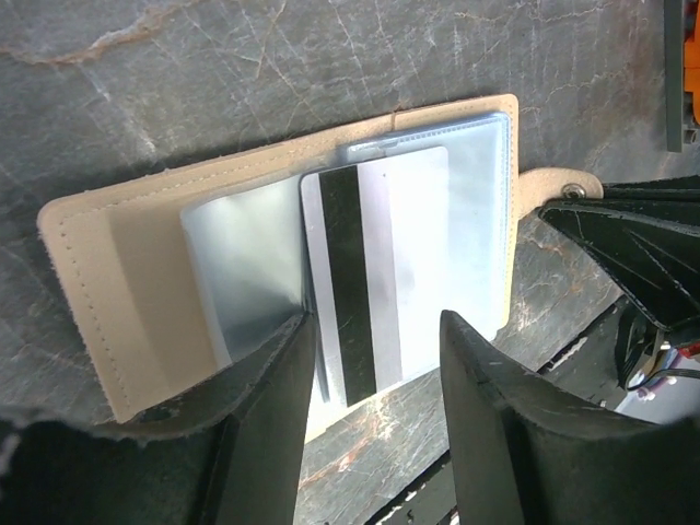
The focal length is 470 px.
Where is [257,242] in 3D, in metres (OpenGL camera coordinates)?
(-0.025, 0.006, -0.133)

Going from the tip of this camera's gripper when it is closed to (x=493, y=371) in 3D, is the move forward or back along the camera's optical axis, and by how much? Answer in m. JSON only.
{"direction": "back", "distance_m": 0.056}

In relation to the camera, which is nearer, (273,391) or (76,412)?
(273,391)

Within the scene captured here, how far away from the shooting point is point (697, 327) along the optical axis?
19.0 centimetres

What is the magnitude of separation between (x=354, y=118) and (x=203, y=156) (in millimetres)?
48

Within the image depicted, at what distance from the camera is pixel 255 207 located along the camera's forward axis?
5.08 inches

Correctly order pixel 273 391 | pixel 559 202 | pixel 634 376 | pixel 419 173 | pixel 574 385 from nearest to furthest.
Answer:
pixel 273 391 → pixel 419 173 → pixel 559 202 → pixel 574 385 → pixel 634 376

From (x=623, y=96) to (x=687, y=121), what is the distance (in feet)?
0.27

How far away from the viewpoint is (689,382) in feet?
1.75

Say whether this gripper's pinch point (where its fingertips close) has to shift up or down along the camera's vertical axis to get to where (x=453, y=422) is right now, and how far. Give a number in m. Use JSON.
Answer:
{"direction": "down", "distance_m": 0.020}

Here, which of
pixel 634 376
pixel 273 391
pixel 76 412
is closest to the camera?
pixel 273 391

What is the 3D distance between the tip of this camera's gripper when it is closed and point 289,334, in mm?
36

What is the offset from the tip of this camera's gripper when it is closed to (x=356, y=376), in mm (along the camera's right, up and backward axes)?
(-6, -21, -16)

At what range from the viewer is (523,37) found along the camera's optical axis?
0.600ft

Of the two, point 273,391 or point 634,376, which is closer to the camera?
point 273,391

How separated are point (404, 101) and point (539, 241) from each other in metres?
0.12

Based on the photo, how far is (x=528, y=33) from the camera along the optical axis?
18.5cm

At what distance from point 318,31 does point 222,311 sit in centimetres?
8.1

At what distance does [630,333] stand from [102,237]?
1.177 feet

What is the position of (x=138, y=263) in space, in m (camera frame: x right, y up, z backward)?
(-0.051, 0.000, -0.117)

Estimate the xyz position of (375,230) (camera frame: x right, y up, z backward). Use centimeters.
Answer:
(0.8, 1.0, -15.0)

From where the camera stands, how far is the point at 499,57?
17.8 centimetres

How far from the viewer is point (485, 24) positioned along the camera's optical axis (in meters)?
0.17

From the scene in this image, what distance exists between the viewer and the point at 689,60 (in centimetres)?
26.0

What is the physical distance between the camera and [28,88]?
3.79 inches

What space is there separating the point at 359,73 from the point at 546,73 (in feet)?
0.34

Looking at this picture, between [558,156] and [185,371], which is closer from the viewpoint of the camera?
[185,371]
